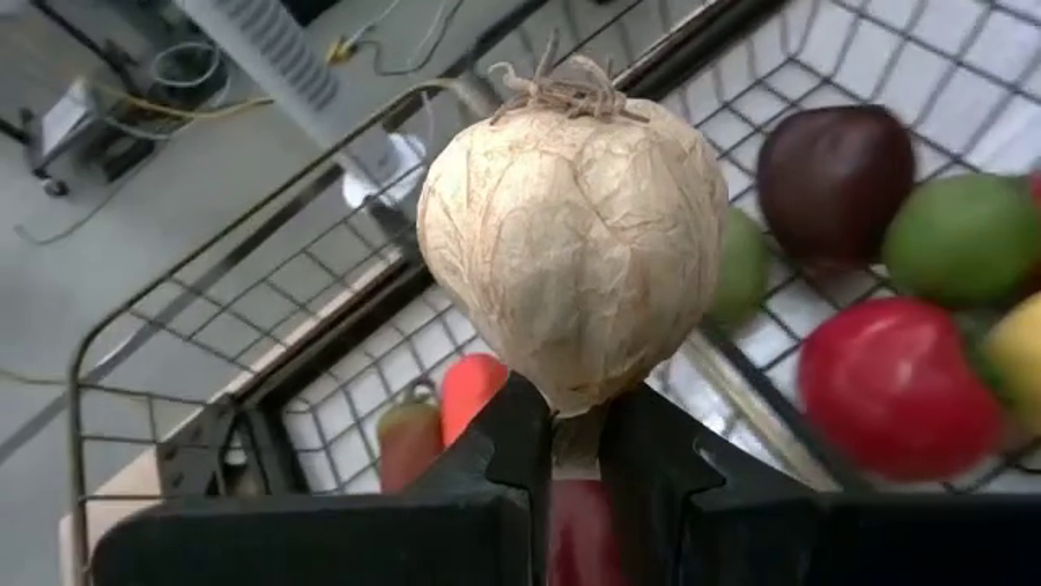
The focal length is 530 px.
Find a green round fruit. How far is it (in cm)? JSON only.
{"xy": [963, 235], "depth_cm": 18.8}
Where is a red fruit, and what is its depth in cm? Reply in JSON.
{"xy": [901, 406], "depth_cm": 17.9}
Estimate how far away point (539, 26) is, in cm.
171.9
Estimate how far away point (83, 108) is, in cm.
221.3
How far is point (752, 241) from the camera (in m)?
0.240
